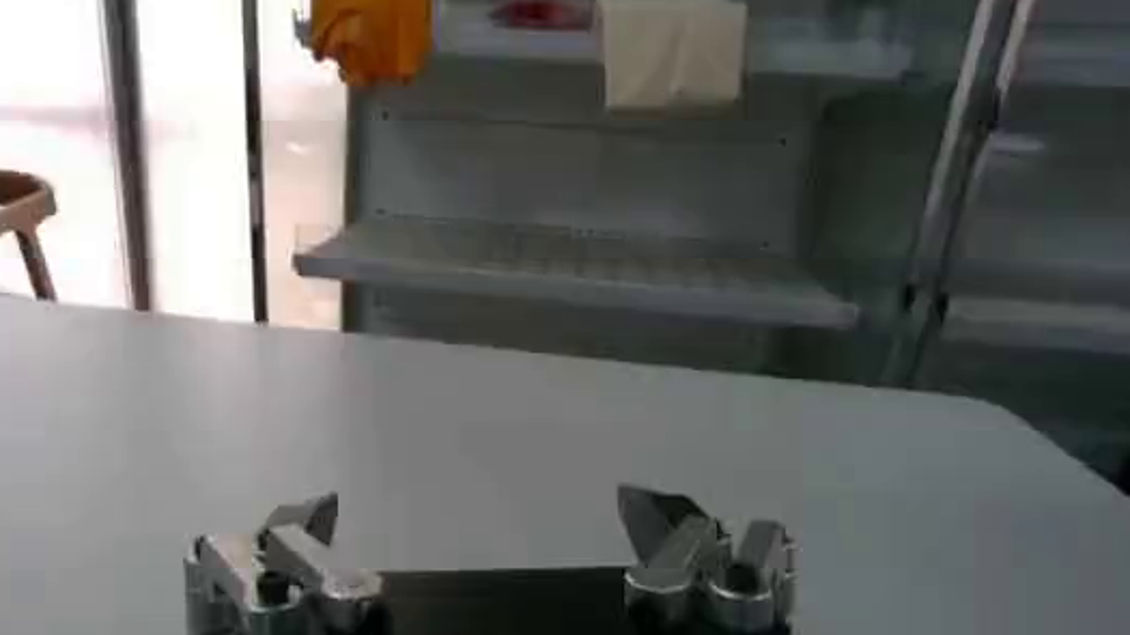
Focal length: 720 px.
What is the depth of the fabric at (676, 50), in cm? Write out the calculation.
Actual size ≈ 19.5 cm
Opposite edges: (603, 50), (743, 50)
Size in pixels = 743 − 603 = 140 px
Depth = focal length × actual size ÷ size in pixels = 720 × 19.5 ÷ 140 = 100.3 cm
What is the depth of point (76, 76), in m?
1.829
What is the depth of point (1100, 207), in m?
1.297
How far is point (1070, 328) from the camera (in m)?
1.065
